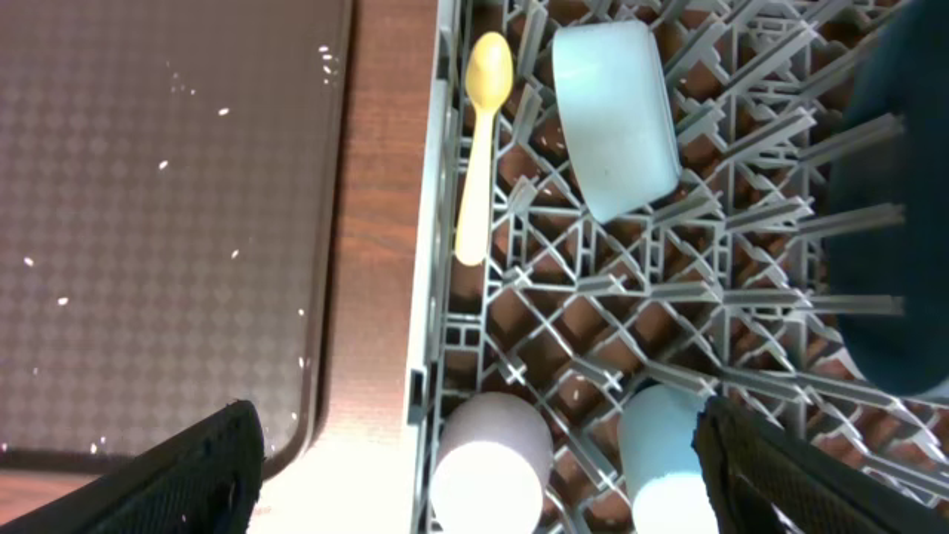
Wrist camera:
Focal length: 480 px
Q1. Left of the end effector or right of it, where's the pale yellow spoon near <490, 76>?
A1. Right

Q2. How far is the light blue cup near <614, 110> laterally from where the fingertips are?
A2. Right 7.4 cm

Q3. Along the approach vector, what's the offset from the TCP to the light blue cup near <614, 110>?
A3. 18.8 cm

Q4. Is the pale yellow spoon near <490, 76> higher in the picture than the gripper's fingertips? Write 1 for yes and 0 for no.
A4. 1

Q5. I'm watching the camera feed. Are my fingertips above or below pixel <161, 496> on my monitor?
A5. Above

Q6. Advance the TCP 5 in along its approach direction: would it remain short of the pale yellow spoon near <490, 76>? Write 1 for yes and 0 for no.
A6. 1

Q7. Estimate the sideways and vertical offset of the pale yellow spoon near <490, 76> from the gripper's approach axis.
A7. Right 1.2 cm, up 5.2 cm

